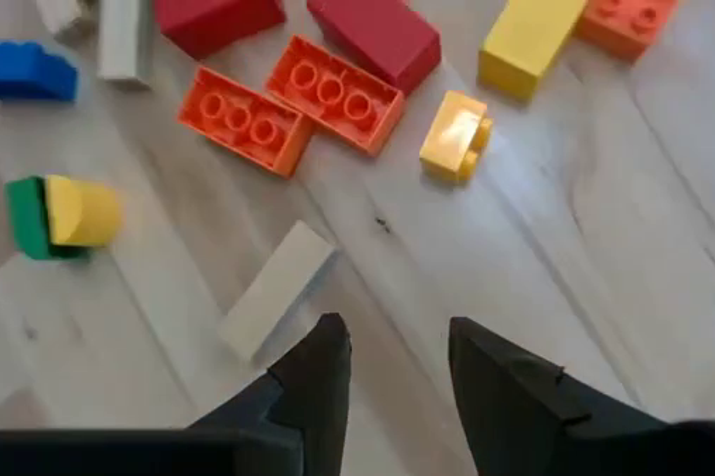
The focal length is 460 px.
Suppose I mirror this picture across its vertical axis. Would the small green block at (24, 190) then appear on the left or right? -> Right
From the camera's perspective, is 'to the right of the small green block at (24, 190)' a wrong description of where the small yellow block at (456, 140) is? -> No
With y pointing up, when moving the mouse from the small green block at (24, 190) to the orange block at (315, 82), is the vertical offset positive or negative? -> Positive
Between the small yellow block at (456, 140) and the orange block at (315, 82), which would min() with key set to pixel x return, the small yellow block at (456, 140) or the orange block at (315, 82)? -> The orange block
